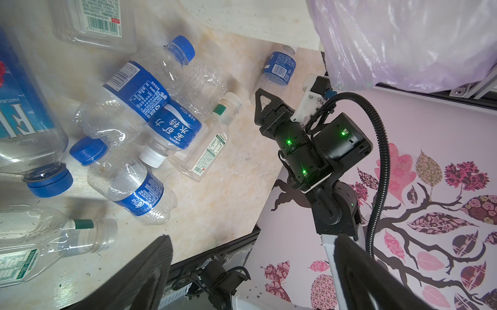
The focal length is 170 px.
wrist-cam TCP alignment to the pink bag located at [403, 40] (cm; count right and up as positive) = 8.7, 9.4
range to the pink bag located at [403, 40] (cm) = 9.7
